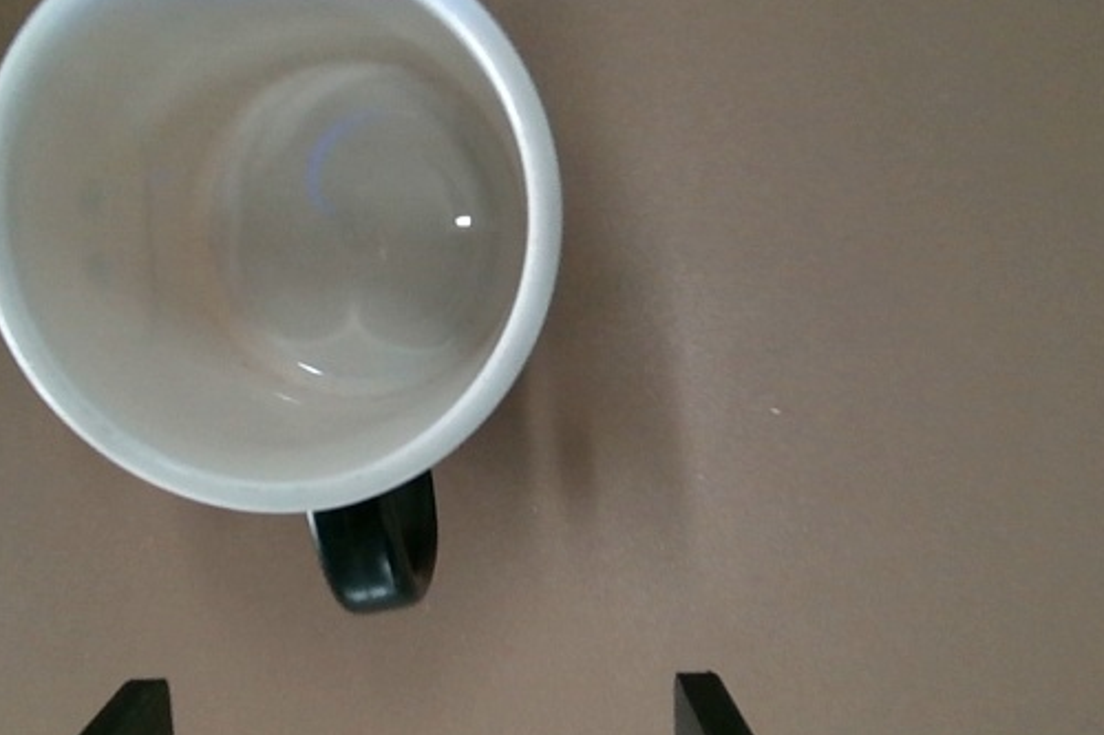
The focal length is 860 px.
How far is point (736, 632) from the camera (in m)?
0.231
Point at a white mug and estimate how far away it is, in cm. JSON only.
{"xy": [263, 206], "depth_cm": 22.1}
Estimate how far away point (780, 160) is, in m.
0.214
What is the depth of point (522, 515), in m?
0.229
